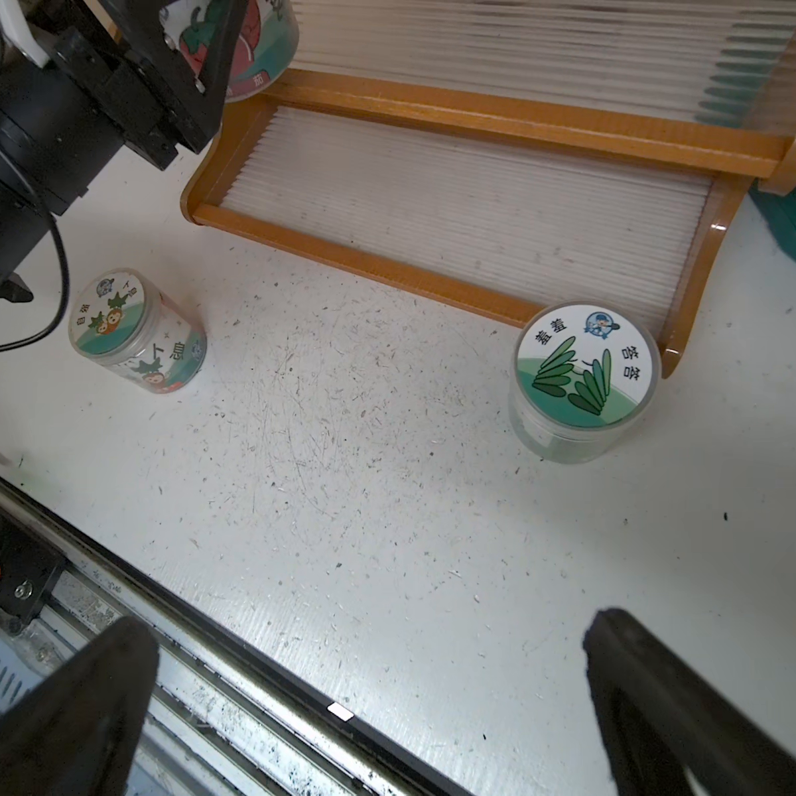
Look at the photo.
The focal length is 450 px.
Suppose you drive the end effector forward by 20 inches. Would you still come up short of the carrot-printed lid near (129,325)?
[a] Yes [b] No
[b]
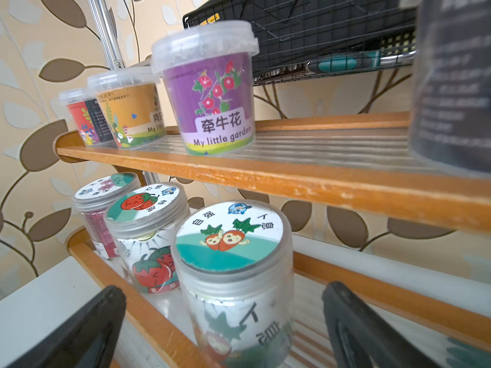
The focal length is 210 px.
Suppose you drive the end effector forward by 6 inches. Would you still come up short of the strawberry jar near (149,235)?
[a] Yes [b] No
[b]
